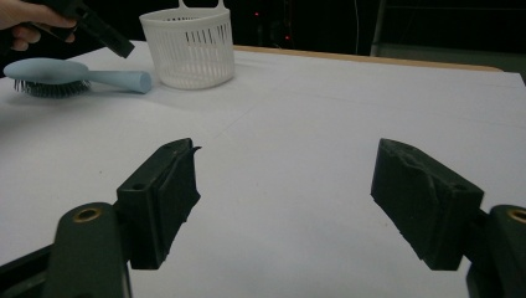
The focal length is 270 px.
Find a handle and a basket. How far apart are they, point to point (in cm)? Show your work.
Handle: at (134, 81), depth ≈ 37.7 cm
Basket: at (186, 31), depth ≈ 33.3 cm
Difference in the image plane ≈ 9.9 cm
Depth difference = 37.7 - 33.3 = 4.4 cm
Distance = sqrt(difference in the image plane^2 + depth difference^2) = sqrt(9.9^2 + 4.4^2) = 10.8 cm
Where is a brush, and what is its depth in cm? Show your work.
Position in the image: (50, 77)
Edge pixels: (77, 62), (77, 93)
Span in the image = 93 - 62 = 31 px
Physical span ≈ 4.7 cm
Distance = focal length * physical span / span in the image = 270 * 4.7 / 31 = 40.9 cm
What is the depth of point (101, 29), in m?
0.345
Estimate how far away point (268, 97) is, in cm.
35.1
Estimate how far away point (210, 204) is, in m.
0.202
